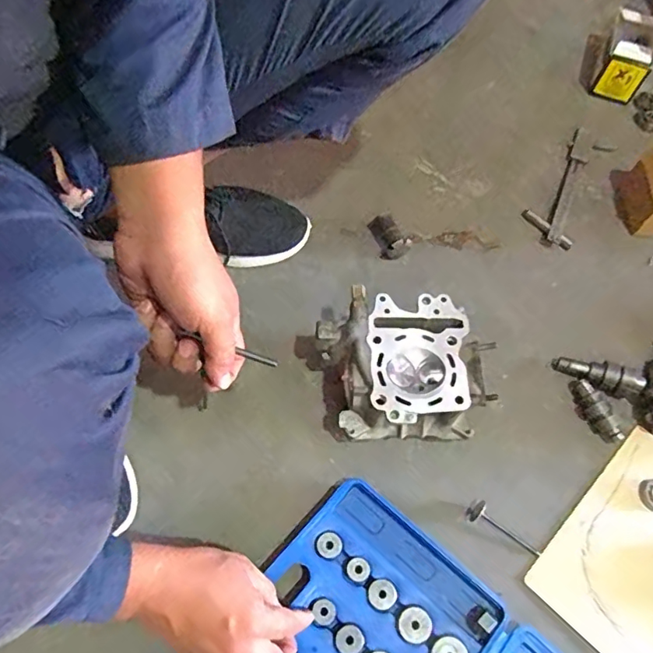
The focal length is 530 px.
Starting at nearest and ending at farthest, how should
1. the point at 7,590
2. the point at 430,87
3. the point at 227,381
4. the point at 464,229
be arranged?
the point at 7,590 → the point at 227,381 → the point at 464,229 → the point at 430,87

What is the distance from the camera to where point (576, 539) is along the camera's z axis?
1.680 ft

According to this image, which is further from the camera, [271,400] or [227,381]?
[271,400]

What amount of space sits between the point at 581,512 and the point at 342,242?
41.9 centimetres

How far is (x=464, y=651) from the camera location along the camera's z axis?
0.45 metres

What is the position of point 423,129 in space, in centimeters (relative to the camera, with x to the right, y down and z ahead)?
(14.0, -28.0, 78.8)

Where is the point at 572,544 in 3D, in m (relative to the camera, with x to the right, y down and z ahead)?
(0.250, 0.222, 0.510)

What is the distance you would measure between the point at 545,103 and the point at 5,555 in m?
0.92

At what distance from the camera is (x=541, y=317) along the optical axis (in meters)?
0.64

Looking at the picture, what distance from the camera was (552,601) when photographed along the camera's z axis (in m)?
0.49

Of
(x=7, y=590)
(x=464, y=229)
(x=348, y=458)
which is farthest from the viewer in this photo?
(x=464, y=229)

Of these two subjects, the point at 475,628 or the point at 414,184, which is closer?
the point at 475,628

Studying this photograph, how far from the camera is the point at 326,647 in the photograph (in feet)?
1.46

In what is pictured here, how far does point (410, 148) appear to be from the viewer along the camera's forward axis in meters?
0.77

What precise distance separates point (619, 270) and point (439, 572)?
0.45 m

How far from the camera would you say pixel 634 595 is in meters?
0.49

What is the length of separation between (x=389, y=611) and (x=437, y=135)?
2.088 ft

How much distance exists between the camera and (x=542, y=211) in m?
0.72

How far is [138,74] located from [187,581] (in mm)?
350

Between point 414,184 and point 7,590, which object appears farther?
point 414,184

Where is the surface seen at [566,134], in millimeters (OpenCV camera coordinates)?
(363, -285, 821)

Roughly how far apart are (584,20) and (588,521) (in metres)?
0.84

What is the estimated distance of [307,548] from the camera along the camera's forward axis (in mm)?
483
